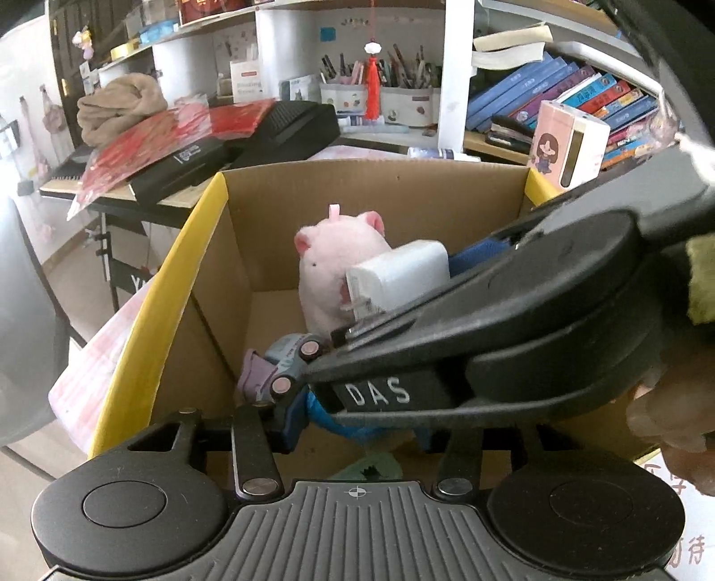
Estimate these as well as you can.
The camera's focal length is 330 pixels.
At which pixel can you see the cardboard box, and how far away, in cm? Don't guess: give 'absent' if it isn't shown.
(380, 197), 23 centimeters

From the camera's point of view, which is nearer: the pink plush pig or the spot at (231, 94)? Don't guess: give 'absent' if it isn't shown.
The pink plush pig

Give me the direct distance from the spot at (86, 256) to the white charger at (402, 273). [cm] A rough figure will do. Don't guess: give 'absent' if it isn't shown.
230 centimeters

distance camera the toy car
[cm] A rough figure will do. Don't guess: give 'absent' if it isn't shown.
19 centimeters

